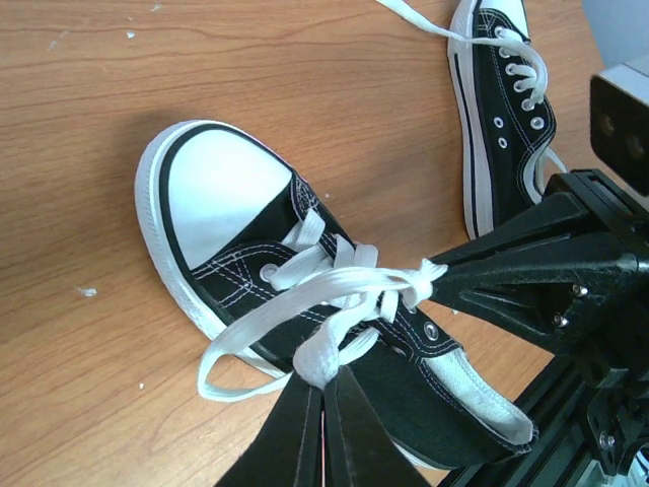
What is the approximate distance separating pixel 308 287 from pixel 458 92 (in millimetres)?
281

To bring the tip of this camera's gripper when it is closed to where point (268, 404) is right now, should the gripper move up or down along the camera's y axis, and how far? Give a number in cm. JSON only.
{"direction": "down", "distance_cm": 5.2}

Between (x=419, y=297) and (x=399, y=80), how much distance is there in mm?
203

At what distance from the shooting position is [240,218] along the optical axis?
18.0 centimetres

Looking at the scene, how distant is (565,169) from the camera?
15.16 inches

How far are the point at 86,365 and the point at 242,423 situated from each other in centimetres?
8.1

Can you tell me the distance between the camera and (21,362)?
164 mm

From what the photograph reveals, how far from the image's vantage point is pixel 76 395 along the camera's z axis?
6.75 inches

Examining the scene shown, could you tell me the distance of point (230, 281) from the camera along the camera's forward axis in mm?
181

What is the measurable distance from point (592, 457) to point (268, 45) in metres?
0.438

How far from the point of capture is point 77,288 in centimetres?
17.8

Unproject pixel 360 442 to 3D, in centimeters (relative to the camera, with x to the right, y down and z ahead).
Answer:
(0.6, 3.1, 6.2)

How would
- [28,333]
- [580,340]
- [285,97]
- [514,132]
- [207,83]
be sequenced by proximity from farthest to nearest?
[514,132]
[285,97]
[207,83]
[580,340]
[28,333]

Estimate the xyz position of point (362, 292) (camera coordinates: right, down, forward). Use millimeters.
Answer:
(16, 18, 154)

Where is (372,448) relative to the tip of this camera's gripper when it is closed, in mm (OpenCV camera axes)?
(7, -3, -35)

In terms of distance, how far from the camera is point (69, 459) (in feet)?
0.546

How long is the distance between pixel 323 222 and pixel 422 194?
0.136m

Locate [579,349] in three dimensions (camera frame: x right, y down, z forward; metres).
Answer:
(0.126, 0.051, 0.192)

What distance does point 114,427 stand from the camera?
176mm

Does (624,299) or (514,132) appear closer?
(624,299)

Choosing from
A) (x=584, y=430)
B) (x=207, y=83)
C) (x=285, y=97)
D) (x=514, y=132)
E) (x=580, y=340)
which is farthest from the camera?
(x=584, y=430)

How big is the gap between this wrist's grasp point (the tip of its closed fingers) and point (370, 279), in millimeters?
56

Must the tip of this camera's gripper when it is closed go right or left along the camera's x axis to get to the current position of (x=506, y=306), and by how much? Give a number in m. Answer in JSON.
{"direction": "right", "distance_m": 0.091}

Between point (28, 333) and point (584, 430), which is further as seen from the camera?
point (584, 430)

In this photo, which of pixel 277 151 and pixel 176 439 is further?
pixel 277 151

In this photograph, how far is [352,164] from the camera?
0.896 ft

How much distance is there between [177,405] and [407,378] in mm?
122
